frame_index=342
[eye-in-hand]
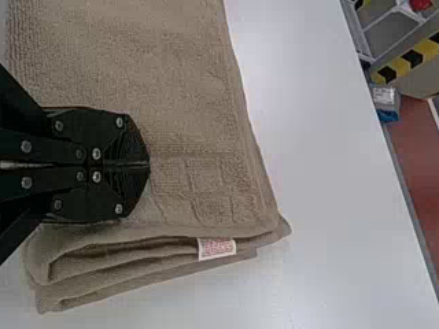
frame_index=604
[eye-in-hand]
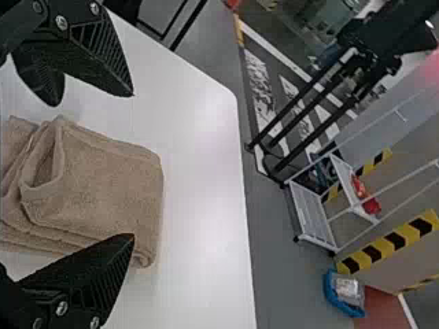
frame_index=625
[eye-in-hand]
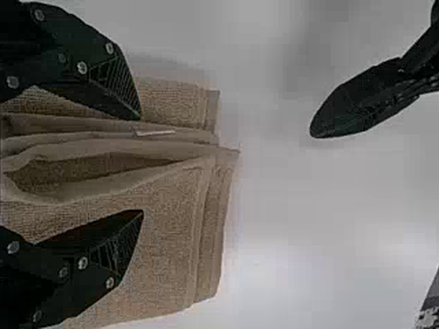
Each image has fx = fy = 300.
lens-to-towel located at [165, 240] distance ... 0.27 metres
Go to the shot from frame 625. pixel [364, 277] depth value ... 0.45 metres
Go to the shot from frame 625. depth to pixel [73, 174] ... 0.23 metres
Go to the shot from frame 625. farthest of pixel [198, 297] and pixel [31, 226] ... Pixel [198, 297]
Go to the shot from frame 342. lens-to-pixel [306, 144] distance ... 0.32 metres
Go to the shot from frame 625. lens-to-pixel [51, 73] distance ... 0.12 metres
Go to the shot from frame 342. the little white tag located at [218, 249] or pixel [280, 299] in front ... The little white tag located at [218, 249]
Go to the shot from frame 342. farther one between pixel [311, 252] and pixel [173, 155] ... Pixel [311, 252]
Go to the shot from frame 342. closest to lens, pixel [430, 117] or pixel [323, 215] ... Pixel [323, 215]
